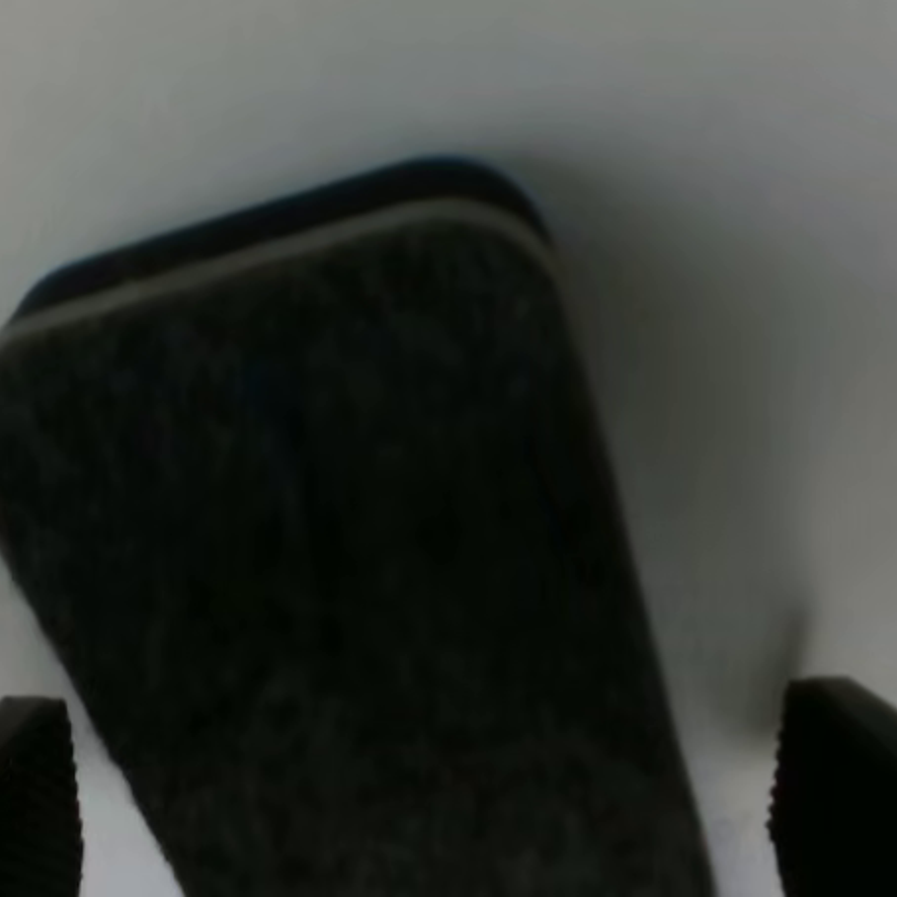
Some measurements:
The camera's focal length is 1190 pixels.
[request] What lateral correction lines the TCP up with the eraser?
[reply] Left by 9mm
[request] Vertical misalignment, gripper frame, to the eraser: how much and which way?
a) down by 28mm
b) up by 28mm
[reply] b
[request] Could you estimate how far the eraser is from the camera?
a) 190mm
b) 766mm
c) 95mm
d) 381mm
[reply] c
